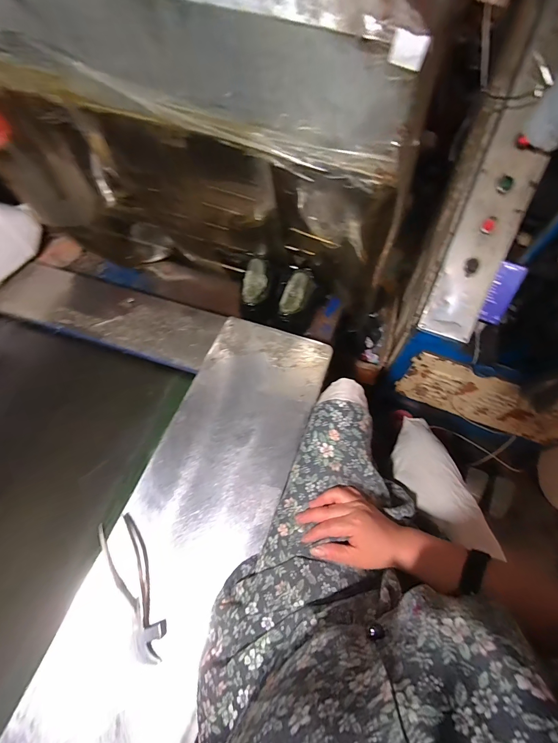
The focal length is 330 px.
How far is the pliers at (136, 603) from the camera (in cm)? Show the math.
Opposite edges: (101, 524), (154, 664)
Physical size parallel to the image plane ~ 20.7 cm
Size in pixels = sqrt((154 - 101)**2 + (664 - 524)**2) = 150 px
Distance from the camera = focal length * physical size / size in pixels = 330 * 20.7 / 150 = 45.5 cm
